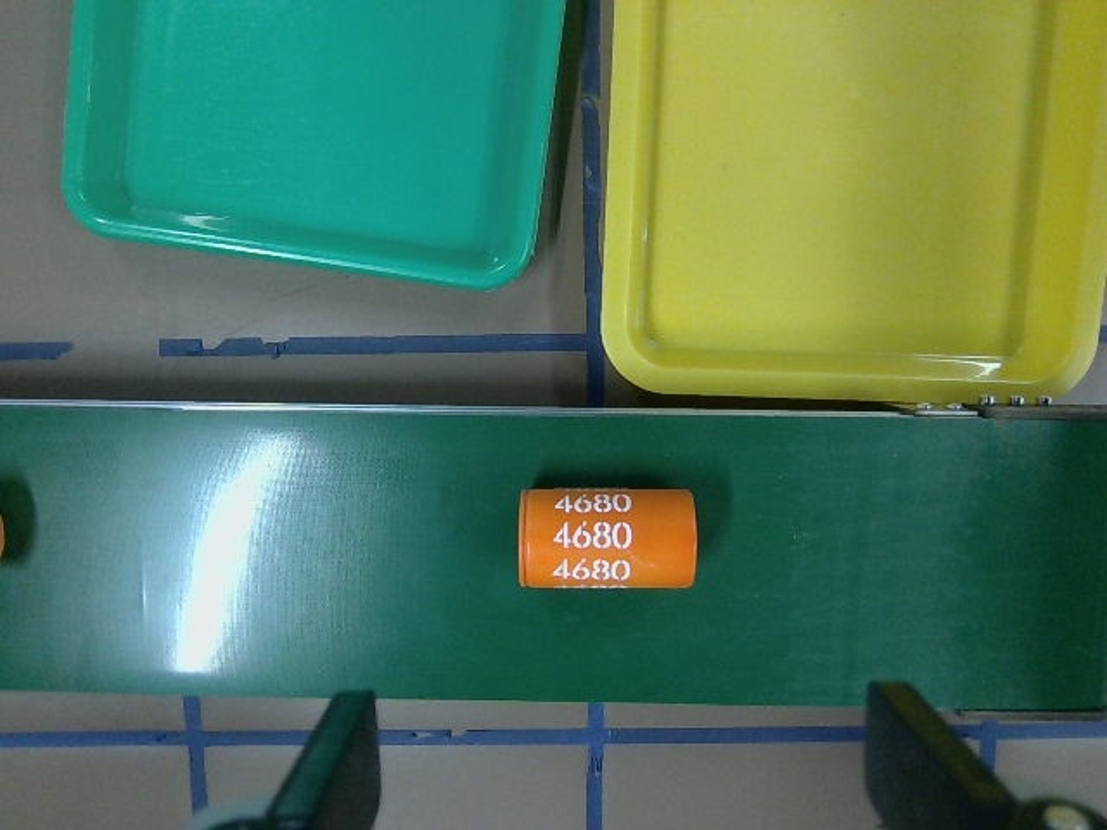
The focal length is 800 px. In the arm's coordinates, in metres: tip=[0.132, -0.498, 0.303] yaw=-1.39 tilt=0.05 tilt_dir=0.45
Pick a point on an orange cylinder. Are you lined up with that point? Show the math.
Orange cylinder: at (590, 536)
Spot straight below the gripper: (591, 512)
Error right in the picture ≈ 0.000 m
Error up in the picture ≈ -0.011 m
Picture right, in the arm's axes = (cos(yaw), sin(yaw)) = (cos(-1.39), sin(-1.39)) = (0.180, -0.984)
Picture up, in the arm's axes = (-sin(yaw), cos(yaw)) = (0.984, 0.180)
Move = error right × picture right + error up × picture up = 0.000 × (0.180, -0.984) + (-0.011) × (0.984, 0.180) = (-0.011, -0.002) m
Target = tip + move = (0.132, -0.498) + (-0.011, -0.002) = (0.121, -0.500) m
Distance to move = √((-0.011)² + (-0.002)²) = 0.011 m
Lined up (within 0.02 m)? 0.011 < 0.02, so yes
